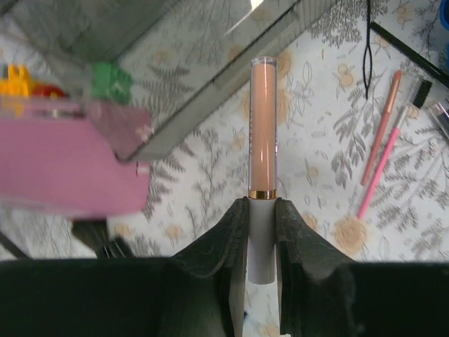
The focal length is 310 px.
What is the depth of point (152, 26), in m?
0.315
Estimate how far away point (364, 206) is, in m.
0.271
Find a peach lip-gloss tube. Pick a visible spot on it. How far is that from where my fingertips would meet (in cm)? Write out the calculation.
Where the fingertips would meet: at (265, 207), depth ≈ 14.9 cm
Peach lip-gloss tube: at (263, 80), depth ≈ 14.3 cm
Ahead = object depth - fingertip depth = 14.3 - 14.9 = -0.6 cm
Right of the fingertips ≈ -0.1 cm
Down from the fingertips ≈ -5.9 cm
Total distance = √(ahead² + right² + down²) = √((-0.6)² + (-0.1)² + (-5.9)²) = 5.9 cm
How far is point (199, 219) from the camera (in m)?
0.301
